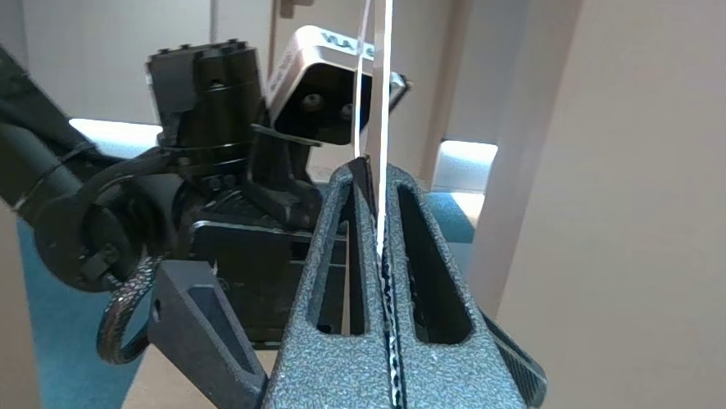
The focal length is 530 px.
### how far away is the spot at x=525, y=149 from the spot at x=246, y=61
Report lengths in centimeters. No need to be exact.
64 cm.

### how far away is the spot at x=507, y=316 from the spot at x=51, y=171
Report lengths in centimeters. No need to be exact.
65 cm.

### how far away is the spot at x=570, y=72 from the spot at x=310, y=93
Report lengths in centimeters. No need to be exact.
57 cm.

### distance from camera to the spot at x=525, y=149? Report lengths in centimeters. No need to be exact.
83 cm.

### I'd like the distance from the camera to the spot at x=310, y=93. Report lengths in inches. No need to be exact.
9 in.

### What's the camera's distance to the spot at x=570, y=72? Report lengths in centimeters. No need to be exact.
69 cm.

